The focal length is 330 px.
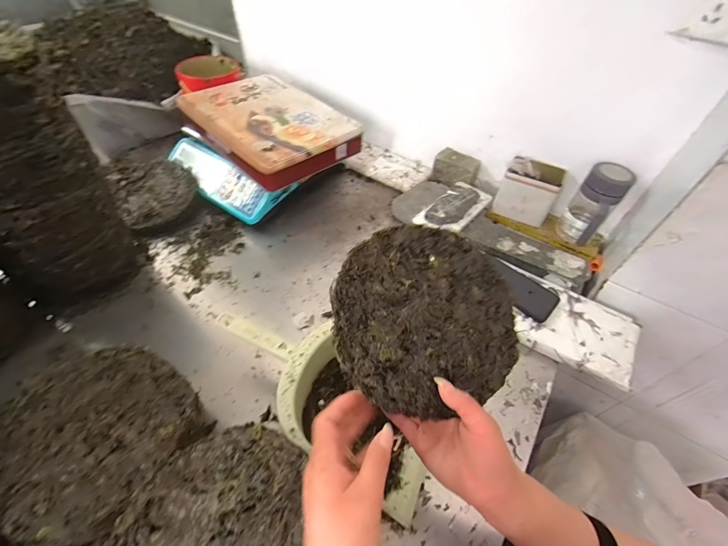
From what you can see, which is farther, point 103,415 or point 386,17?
point 386,17

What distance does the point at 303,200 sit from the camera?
0.883 m

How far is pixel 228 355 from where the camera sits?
571mm

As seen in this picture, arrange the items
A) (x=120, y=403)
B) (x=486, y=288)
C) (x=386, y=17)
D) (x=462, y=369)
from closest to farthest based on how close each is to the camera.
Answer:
(x=462, y=369), (x=486, y=288), (x=120, y=403), (x=386, y=17)

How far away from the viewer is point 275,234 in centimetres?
77.6

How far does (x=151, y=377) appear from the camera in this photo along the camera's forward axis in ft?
1.396

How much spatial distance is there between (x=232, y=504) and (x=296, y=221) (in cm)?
60.4

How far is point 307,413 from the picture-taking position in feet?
1.614

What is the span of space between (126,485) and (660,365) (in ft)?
3.065

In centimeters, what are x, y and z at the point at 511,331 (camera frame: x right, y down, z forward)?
(15.6, 6.2, 35.4)

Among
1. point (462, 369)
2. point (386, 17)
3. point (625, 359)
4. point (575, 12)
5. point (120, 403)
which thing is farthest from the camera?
point (386, 17)

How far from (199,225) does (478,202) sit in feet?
2.174

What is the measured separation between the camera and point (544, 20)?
73.5cm

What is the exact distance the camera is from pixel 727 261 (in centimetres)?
52.4

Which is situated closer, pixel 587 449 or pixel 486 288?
pixel 486 288

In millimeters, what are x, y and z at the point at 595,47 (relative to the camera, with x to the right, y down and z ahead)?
(468, -455, 677)

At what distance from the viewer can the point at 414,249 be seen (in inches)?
14.20

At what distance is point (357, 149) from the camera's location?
82.8 centimetres

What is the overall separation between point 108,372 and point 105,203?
305 mm

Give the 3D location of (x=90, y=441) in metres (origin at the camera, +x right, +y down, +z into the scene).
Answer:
(-0.304, 0.187, 0.372)

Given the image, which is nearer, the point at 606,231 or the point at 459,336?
the point at 459,336

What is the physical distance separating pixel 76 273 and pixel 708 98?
109.1 centimetres

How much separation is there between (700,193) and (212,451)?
0.734 metres
